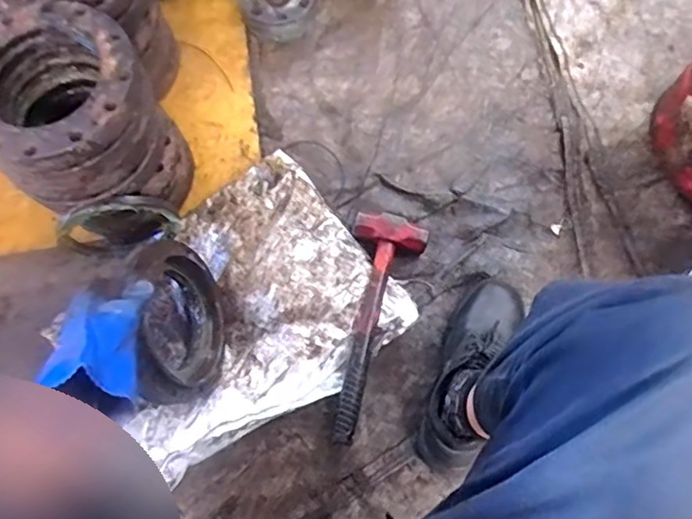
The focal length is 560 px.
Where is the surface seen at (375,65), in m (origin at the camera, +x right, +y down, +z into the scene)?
(0.047, -0.313, 0.909)

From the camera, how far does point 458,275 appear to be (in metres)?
0.811

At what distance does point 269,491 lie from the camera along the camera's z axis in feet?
2.406

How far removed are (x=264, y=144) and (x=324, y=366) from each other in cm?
34.5

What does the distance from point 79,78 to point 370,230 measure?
0.427 metres

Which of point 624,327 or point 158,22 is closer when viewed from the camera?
point 624,327

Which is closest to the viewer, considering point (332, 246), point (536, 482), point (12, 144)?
point (536, 482)

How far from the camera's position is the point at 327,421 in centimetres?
76.0

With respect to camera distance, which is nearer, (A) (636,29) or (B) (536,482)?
(B) (536,482)

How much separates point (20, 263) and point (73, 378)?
1.504ft

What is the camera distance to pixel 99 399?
477mm

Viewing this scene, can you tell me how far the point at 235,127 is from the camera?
86.6cm

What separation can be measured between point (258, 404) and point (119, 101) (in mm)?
405

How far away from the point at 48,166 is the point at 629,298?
1.861 ft

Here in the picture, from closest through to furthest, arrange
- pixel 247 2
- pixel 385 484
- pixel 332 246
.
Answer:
pixel 385 484 < pixel 332 246 < pixel 247 2

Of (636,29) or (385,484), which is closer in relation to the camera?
(385,484)

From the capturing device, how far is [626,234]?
83.6 cm

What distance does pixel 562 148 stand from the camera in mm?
862

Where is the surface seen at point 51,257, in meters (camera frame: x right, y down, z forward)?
(-0.431, -0.003, 0.823)

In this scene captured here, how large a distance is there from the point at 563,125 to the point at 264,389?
59.7 cm

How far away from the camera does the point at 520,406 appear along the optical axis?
406 millimetres

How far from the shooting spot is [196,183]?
83.9 cm

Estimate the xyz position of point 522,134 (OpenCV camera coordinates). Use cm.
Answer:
(27.2, -19.2, 86.8)
